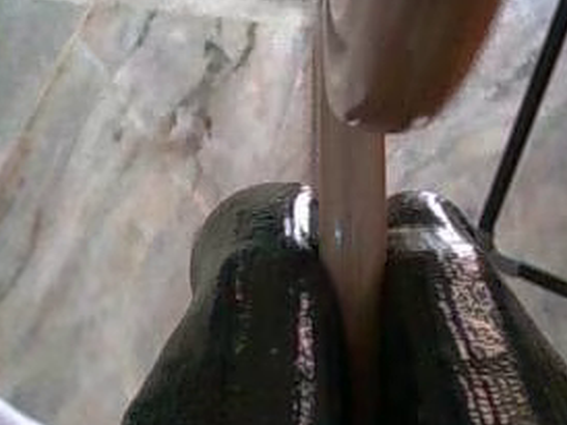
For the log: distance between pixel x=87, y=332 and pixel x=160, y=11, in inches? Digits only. 18.7
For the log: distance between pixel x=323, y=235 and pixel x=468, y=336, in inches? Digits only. 0.7
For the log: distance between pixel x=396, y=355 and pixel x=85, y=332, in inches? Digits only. 32.4
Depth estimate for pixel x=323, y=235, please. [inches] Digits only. 3.0
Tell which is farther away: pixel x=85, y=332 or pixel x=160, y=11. pixel x=160, y=11
